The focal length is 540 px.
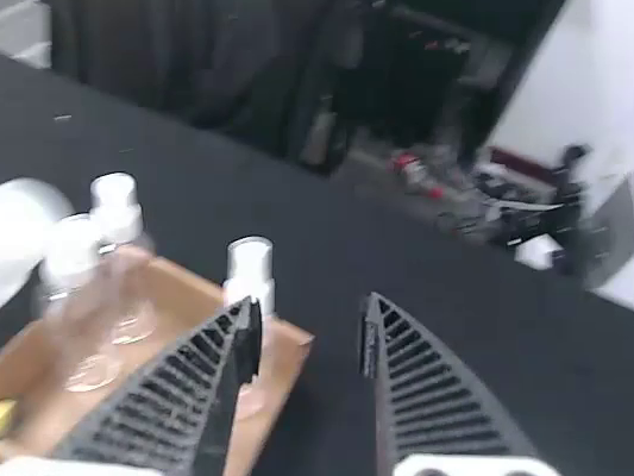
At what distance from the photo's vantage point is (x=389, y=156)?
1545mm

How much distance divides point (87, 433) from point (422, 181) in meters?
1.442

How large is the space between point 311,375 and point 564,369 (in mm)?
204

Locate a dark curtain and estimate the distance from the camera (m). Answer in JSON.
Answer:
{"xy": [180, 19], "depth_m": 0.672}

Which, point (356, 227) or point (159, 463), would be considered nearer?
point (159, 463)

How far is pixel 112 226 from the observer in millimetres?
307

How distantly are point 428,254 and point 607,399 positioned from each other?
0.174 metres

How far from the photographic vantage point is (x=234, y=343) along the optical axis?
114mm

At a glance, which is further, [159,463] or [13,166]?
[13,166]

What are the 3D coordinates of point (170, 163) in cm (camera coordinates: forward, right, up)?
(50.0, -13.7, 7.0)

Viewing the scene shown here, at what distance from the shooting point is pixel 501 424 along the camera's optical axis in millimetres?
89

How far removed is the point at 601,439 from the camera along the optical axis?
0.406 m

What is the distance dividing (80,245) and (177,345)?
0.207 m

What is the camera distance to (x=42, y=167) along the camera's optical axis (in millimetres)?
471

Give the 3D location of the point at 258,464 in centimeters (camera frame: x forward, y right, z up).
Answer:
(34.8, -3.7, -14.3)

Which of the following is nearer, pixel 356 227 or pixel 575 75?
pixel 356 227

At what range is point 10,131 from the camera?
0.490m

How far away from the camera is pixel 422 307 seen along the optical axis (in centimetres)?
44.8
